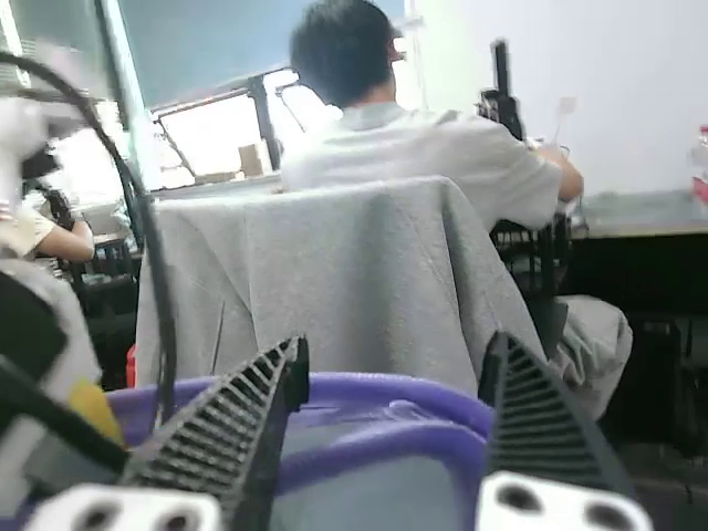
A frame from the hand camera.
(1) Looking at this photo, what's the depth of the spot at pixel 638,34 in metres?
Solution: 1.52
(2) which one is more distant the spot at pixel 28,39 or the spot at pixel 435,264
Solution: spot at pixel 28,39
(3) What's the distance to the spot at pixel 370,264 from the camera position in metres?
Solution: 0.55
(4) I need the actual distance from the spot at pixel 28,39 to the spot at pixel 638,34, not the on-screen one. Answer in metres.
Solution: 2.62
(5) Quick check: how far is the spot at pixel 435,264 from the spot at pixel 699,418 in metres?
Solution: 1.27
